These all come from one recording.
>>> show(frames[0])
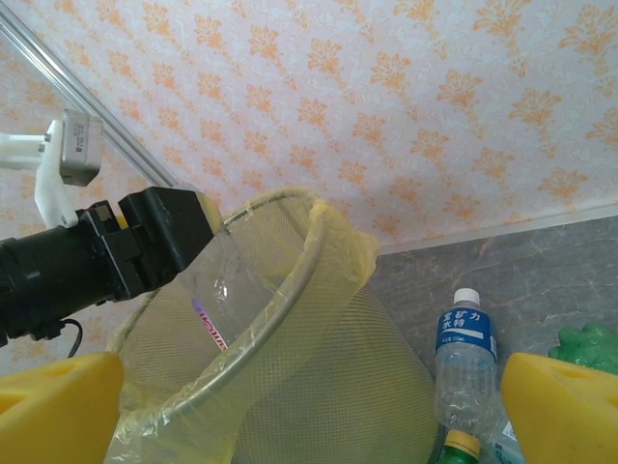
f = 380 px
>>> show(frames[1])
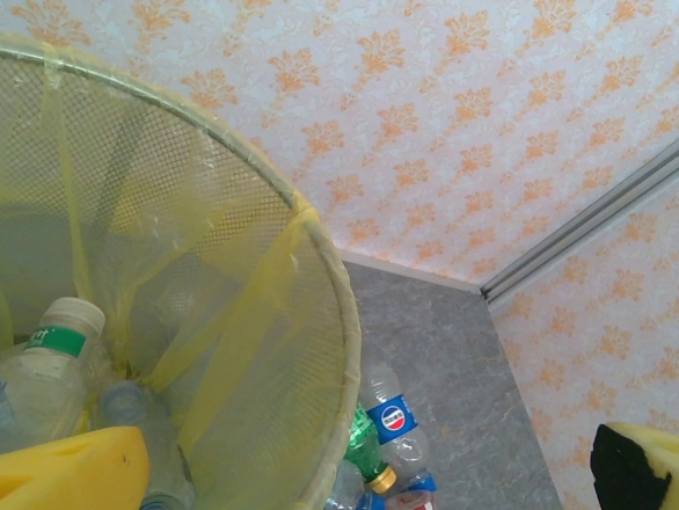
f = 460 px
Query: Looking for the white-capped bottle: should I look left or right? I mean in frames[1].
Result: Left
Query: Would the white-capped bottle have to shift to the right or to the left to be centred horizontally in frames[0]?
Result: Left
